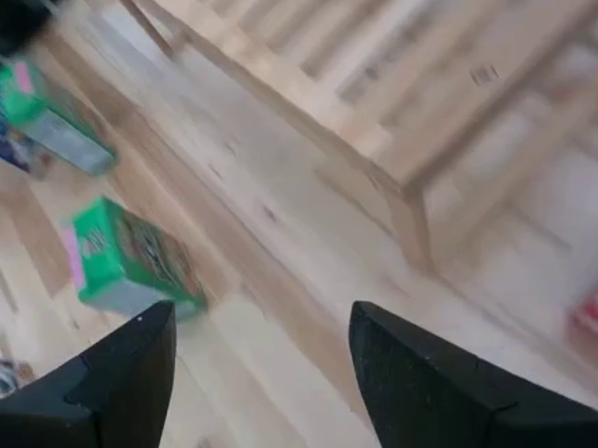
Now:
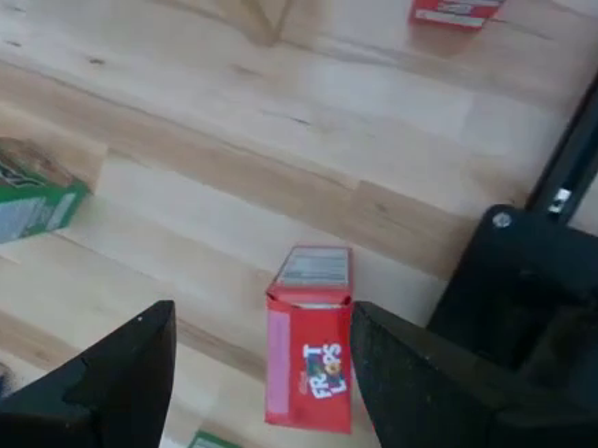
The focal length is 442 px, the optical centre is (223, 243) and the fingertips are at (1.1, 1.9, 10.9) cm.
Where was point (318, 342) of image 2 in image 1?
out of view
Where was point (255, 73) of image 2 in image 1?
[400, 289]
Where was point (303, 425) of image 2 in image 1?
out of view
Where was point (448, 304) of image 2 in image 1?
out of view
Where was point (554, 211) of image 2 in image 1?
out of view
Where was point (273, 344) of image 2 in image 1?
out of view
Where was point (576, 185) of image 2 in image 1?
out of view
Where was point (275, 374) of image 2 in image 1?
out of view
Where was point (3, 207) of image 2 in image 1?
[139, 289]
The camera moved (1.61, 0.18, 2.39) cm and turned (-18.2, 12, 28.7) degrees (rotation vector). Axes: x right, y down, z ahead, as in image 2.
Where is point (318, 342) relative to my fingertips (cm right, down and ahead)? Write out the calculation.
In image 1: out of view, so can't triangulate
Estimated depth ≈ 20.8 cm
Right of the camera = (x - centre x) * depth / focal length = (318 - 223) * 20.8 / 442 = 4.5 cm
Down from the camera = (y - centre y) * depth / focal length = (342 - 243) * 20.8 / 442 = 4.7 cm
From the fingertips = (right, down, depth) - fingertips = (4.5, 4.7, 20.8) - (1.1, 1.9, 10.9) = (3.4, 2.8, 9.9) cm
Between the fingers? no
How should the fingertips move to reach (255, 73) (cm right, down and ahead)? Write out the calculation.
In image 1: (400, 289)
Lens distortion: small
Without the rotation = (400, 289) rotated by (18.2, -12, -28.7) degrees = (274, 86)
Parallax in x = 274 - 255 = 19 px
Pixels from centre = 274 - 223 = 51 px
Depth = (focal length * move right - pixels from centre * move ahead) / parallax = (442 * 1.61 - 51 * 2.39) / 19 = (711.62 - 121.89) / 19 = 589.73 / 19 = 31.0 cm
Right of the camera = (x - centre x) * depth / focal length = (255 - 223) * 31.0 / 442 = 2.2 cm
Down from the camera = (y - centre y) * depth / focal length = (73 - 243) * 31.0 / 442 = -11.9 cm
From the fingertips = (right, down, depth) - fingertips = (2.2, -11.9, 31.0) - (1.1, 1.9, 10.9) = (1.1, -13.8, 20.1) cm
Between the fingers? no
